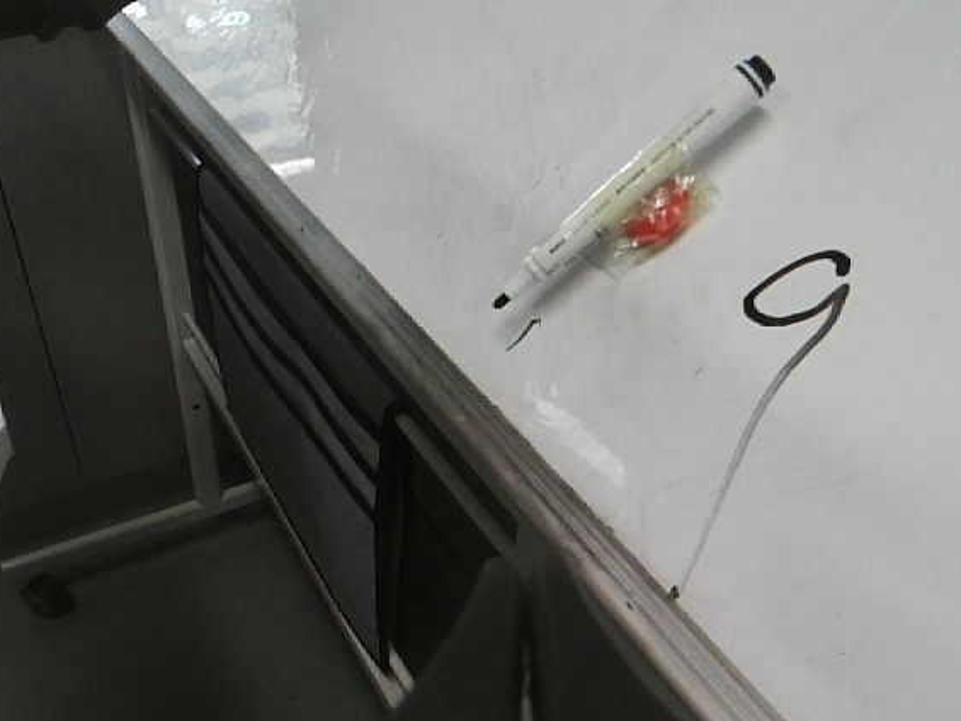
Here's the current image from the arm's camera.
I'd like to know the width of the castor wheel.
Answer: About 6.9 centimetres.
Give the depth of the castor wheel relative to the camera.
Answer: About 118.6 centimetres.
